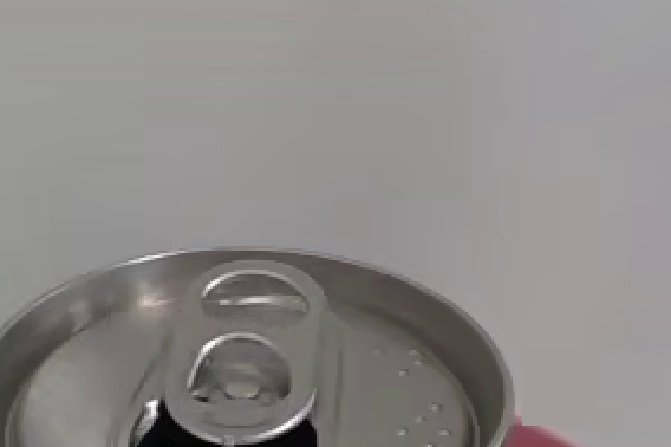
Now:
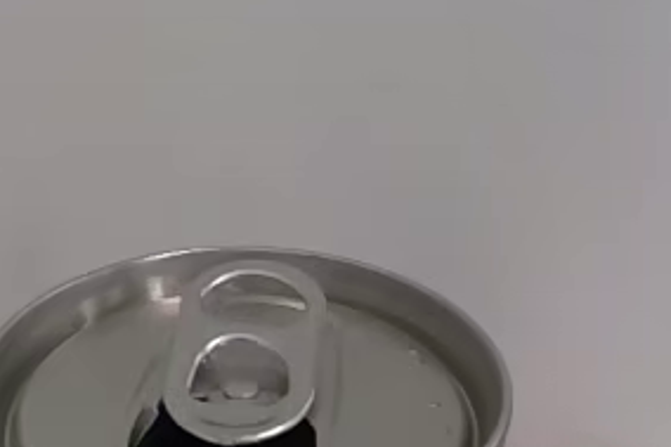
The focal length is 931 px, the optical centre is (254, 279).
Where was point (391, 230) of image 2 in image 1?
[347, 224]
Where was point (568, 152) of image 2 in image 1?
[462, 202]
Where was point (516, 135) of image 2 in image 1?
[426, 183]
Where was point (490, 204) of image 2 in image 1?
[410, 223]
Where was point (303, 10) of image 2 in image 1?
[305, 88]
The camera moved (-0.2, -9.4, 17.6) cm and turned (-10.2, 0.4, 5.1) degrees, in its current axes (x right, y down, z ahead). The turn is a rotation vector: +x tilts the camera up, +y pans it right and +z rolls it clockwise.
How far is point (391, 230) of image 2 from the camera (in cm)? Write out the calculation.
Match in image 1: (347, 224)
Lens distortion: small
Corrected for the turn = (347, 224) rotated by (10.2, -0.4, -5.1) degrees = (330, 46)
Disparity in y = 46 − 230 = -184 px
Pixels from centre = 46 − 279 = -233 px
Depth = (focal length × move down − pixels from centre × move ahead) ÷ disparity = (931 × (-9.4) − (-233) × 17.6) ÷ (-184) = (-8751.4 − (-4100.8)) ÷ (-184) = -4650.6 ÷ (-184) = 25.3 cm
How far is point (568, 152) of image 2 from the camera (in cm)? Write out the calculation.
Match in image 1: (462, 202)
Lens distortion: small
Corrected for the turn = (462, 202) rotated by (10.2, -0.4, -5.1) degrees = (447, 12)
Disparity in y = 12 − 152 = -140 px
Pixels from centre = 12 − 279 = -267 px
Depth = (focal length × move down − pixels from centre × move ahead) ÷ disparity = (931 × (-9.4) − (-267) × 17.6) ÷ (-140) = (-8751.4 − (-4699.2)) ÷ (-140) = -4052.2 ÷ (-140) = 28.9 cm
